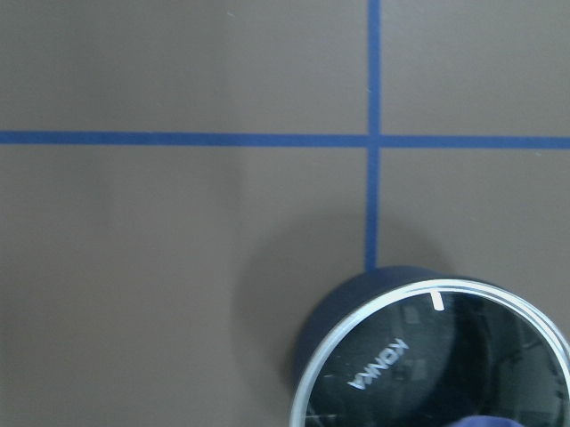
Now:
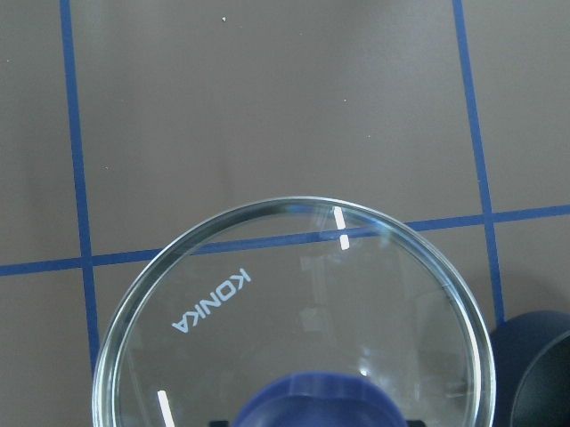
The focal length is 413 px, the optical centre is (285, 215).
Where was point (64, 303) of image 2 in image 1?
out of view
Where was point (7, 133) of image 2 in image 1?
out of view
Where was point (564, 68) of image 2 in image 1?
out of view
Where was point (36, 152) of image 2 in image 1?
out of view
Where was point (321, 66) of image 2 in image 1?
out of view
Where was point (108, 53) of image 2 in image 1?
out of view
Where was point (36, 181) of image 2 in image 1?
out of view
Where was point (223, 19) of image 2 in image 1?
out of view
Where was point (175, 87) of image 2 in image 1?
out of view
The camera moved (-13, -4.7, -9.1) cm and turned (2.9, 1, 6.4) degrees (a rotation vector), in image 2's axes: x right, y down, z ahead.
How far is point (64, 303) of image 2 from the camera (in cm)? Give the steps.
Same point in image 1: out of view, so can't triangulate
Depth by eye ~ 40.1 cm
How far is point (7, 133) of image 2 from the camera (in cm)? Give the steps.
Same point in image 1: out of view, so can't triangulate
Depth by eye ~ 40.4 cm
